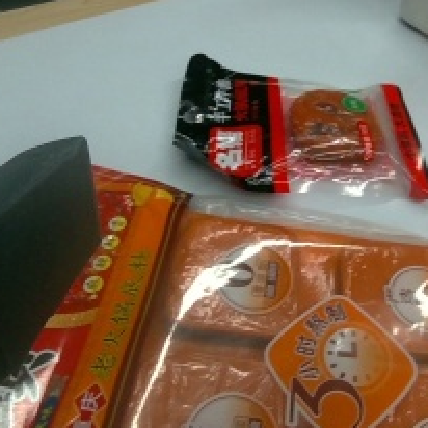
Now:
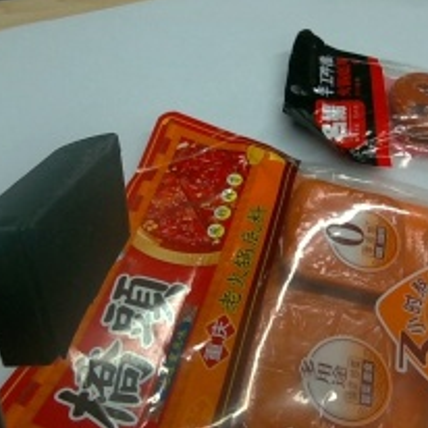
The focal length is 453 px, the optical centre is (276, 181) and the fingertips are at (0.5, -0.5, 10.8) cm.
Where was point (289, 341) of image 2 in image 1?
[167, 406]
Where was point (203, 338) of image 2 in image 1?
[70, 415]
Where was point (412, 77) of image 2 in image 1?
[310, 96]
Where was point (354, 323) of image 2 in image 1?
[241, 375]
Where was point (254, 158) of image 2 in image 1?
[140, 198]
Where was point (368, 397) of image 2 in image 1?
out of view
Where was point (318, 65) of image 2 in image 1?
[215, 90]
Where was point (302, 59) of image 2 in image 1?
[196, 85]
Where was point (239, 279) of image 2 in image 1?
[116, 339]
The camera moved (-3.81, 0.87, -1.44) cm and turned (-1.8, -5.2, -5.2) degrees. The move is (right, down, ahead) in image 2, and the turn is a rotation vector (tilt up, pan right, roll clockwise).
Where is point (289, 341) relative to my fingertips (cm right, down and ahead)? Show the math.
In image 1: (167, 406)
Lens distortion: small
With the camera's turn undone = (167, 406) rotated by (1.8, 5.2, 5.2) degrees = (192, 376)
Disparity in x = 192 − 289 = -97 px
Pixels from centre = 192 − 276 = -84 px
Depth = (focal length × move right − pixels from centre × move ahead) ÷ disparity = (453 × (-3.81) − (-84) × (-1.44)) ÷ (-97) = (-1725.93 − 120.96) ÷ (-97) = -1846.89 ÷ (-97) = 19.0 cm
Right of the camera = (x − centre x) × depth ÷ focal length = (289 − 276) × 19.0 ÷ 453 = 0.5 cm
Down from the camera = (y − centre y) × depth ÷ focal length = (341 − 181) × 19.0 ÷ 453 = 6.7 cm
From the fingertips = (right, down, depth) − fingertips = (0.5, 6.7, 19.0) − (0.5, -0.5, 10.8) = (0.0, 7.2, 8.2) cm
Would the fingertips close on that exact spot? no
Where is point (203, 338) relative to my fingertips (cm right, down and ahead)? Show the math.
In image 1: (70, 415)
Lens distortion: small
With the camera's turn undone = (70, 415) rotated by (1.8, 5.2, 5.2) degrees = (102, 372)
Disparity in x = 102 − 203 = -101 px
Pixels from centre = 102 − 276 = -174 px
Depth = (focal length × move right − pixels from centre × move ahead) ÷ disparity = (453 × (-3.81) − (-174) × (-1.44)) ÷ (-101) = (-1725.93 − 250.56) ÷ (-101) = -1976.49 ÷ (-101) = 19.6 cm
Right of the camera = (x − centre x) × depth ÷ focal length = (203 − 276) × 19.6 ÷ 453 = -3.2 cm
Down from the camera = (y − centre y) × depth ÷ focal length = (338 − 181) × 19.6 ÷ 453 = 6.8 cm
From the fingertips = (right, down, depth) − fingertips = (-3.2, 6.8, 19.6) − (0.5, -0.5, 10.8) = (-3.7, 7.3, 8.8) cm
Would the fingertips close on that exact spot? no
